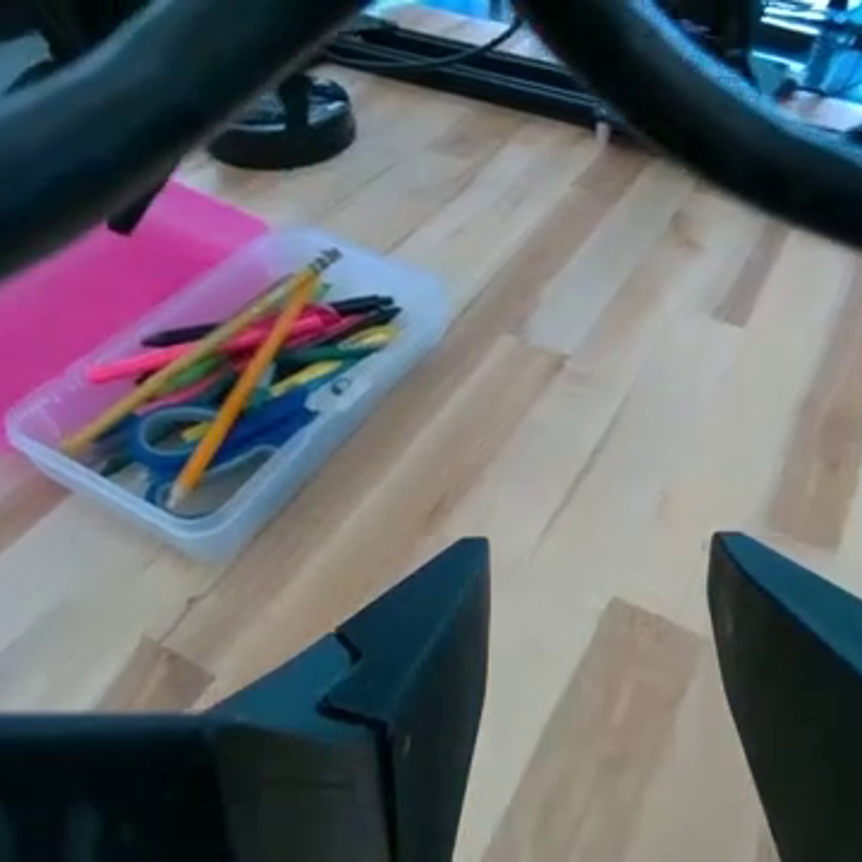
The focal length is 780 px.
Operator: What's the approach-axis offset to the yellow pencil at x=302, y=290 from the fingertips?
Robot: Around 34.7 cm to go.
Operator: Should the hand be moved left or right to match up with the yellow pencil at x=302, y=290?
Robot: Should be left.
